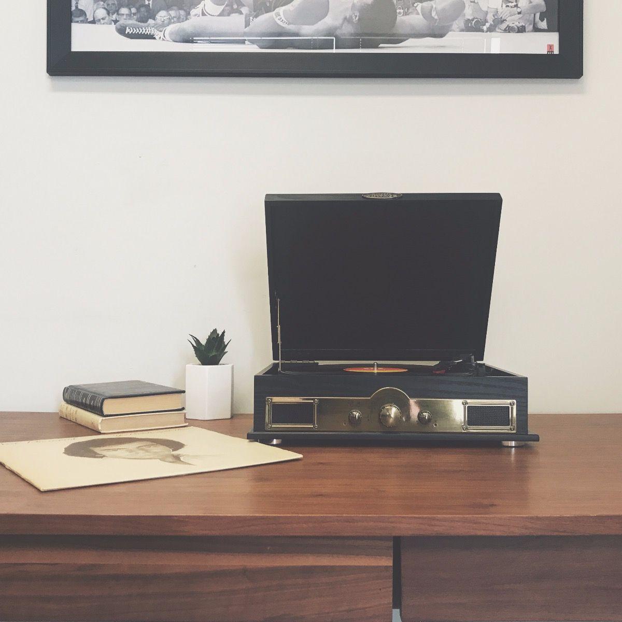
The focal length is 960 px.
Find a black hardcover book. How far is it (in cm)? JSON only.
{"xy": [124, 397], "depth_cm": 139.2}
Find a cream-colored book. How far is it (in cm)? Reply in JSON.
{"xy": [123, 420], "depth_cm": 139.3}
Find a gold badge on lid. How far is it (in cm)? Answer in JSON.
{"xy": [382, 195], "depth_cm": 142.3}
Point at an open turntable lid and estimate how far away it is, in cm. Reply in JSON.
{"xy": [381, 276], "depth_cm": 147.2}
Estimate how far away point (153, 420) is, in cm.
141.3
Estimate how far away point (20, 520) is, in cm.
105.0
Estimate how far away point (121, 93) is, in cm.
163.5
